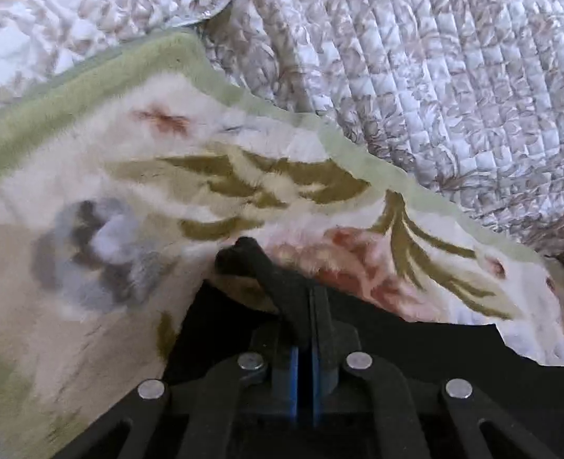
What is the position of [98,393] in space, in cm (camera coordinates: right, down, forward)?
(-10.1, 9.0, 13.9)

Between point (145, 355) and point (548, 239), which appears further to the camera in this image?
point (548, 239)

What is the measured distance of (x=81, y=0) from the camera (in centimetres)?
19.4

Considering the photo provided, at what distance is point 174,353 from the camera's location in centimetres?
18.0

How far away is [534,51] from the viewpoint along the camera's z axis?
0.34 metres

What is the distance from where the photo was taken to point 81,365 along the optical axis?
14.1 cm

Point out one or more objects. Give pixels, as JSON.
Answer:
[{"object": "pants", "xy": [534, 402]}]

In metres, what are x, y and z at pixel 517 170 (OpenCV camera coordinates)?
(0.398, -0.095, 0.435)

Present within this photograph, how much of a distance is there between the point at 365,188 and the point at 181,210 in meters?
0.25

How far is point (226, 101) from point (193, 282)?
26.2 cm

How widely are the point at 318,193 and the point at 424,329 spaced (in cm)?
18.6

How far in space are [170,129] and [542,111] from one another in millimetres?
557

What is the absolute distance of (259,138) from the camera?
31.8 cm

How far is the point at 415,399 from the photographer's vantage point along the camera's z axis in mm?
67

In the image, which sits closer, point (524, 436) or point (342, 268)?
point (524, 436)

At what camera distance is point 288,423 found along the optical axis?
66mm

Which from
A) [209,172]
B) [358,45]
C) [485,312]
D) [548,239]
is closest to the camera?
[209,172]

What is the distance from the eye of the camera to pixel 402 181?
1.436 feet
